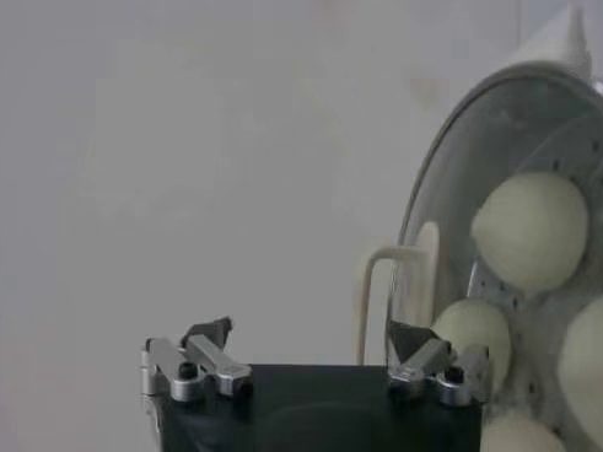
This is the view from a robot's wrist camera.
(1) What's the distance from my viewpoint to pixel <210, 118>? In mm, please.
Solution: 576 mm
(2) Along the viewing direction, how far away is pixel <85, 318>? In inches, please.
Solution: 21.2 in
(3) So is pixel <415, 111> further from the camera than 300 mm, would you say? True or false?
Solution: true
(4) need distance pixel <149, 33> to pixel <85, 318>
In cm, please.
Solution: 42.1 cm
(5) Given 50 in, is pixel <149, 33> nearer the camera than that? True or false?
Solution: true
